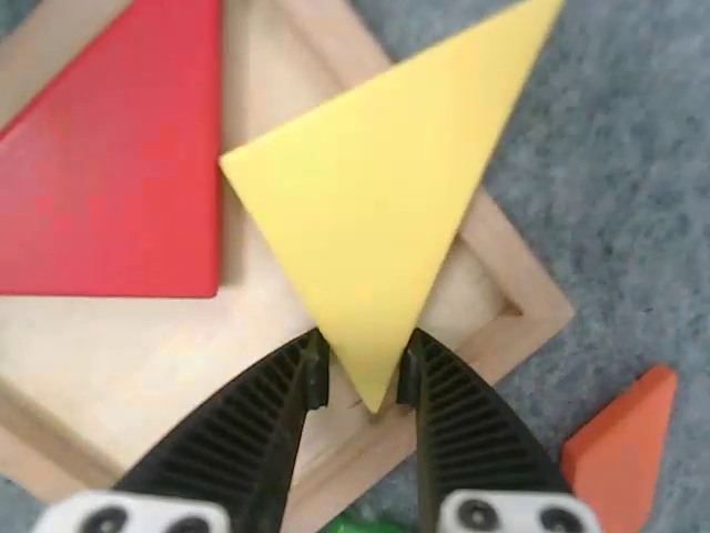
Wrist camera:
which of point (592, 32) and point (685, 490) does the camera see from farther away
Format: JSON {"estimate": "point (685, 490)"}
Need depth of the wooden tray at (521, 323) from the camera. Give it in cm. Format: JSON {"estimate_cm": 13.3}
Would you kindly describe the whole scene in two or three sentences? A shallow, light wooden tray with a raised rim sits on a mottled grey surface, with a red triangular piece lying inside it. Two black ridged gripper fingers reach in from the bottom and hold a yellow triangular piece by one corner above the tray. Outside the tray, an orange piece lies to the lower right, and a bit of something green shows at the bottom edge.
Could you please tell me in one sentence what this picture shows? A gripper with black ridged fingers holds a yellow triangular piece over a shallow wooden tray that has a red piece in it.
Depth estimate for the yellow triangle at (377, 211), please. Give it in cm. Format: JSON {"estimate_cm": 11.7}
